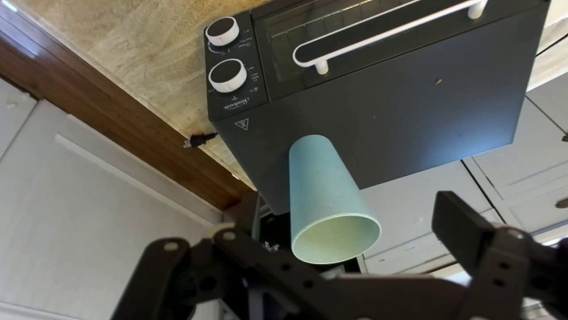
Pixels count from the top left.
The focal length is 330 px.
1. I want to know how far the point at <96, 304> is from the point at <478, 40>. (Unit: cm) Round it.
~160 centimeters.
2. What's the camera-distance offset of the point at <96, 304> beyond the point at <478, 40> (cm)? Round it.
~105 centimeters.
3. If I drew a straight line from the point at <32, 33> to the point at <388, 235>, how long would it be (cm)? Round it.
~180 centimeters.
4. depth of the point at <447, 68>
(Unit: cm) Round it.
~34 centimeters.
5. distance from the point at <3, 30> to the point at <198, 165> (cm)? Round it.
~109 centimeters.
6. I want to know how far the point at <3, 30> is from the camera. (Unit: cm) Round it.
~133 centimeters.
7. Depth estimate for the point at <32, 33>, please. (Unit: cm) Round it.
~135 centimeters.
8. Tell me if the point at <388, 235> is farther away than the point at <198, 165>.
No.
